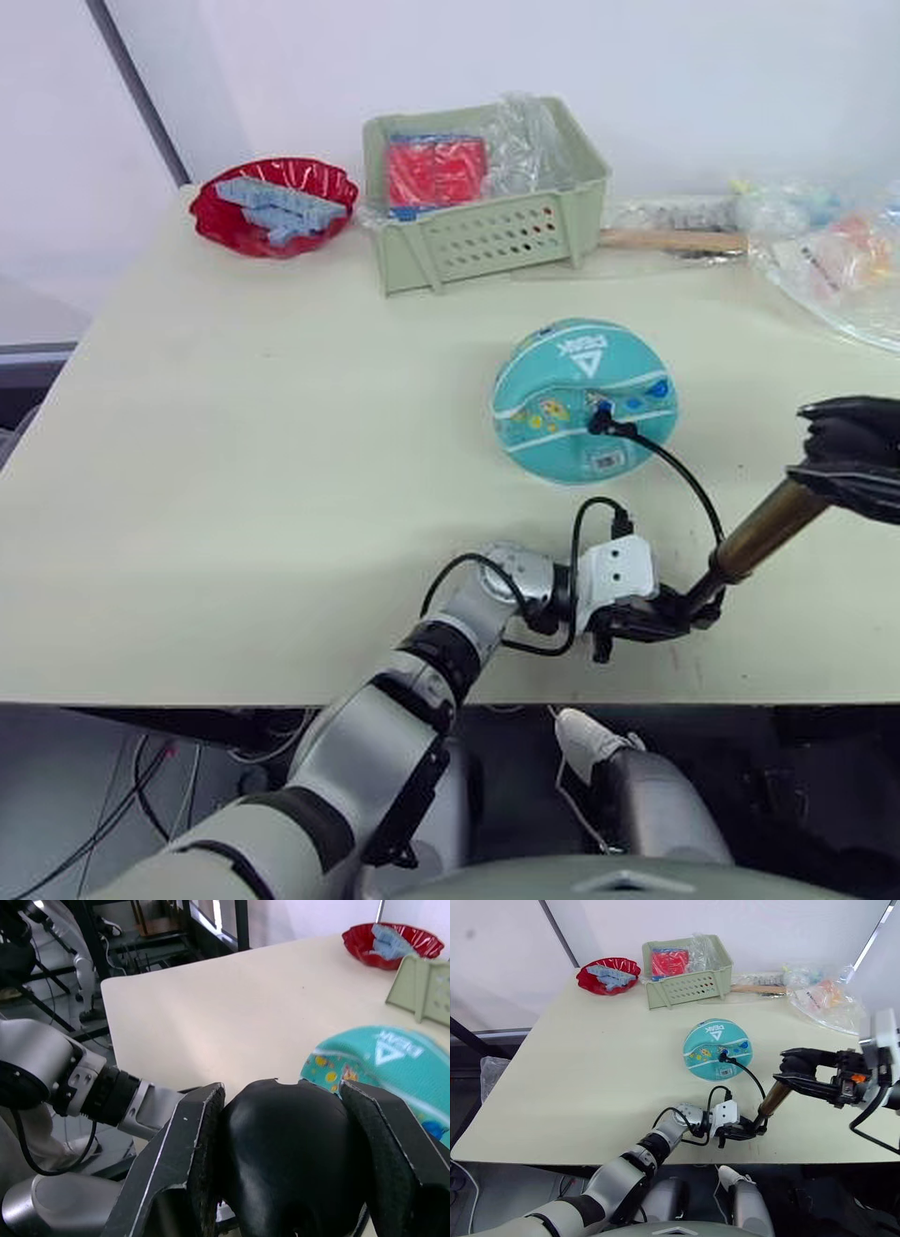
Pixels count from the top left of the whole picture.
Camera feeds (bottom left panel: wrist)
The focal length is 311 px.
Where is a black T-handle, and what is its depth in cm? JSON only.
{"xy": [288, 1161], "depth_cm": 6.8}
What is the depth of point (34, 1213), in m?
0.390
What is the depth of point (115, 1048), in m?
0.547
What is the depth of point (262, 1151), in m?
0.070
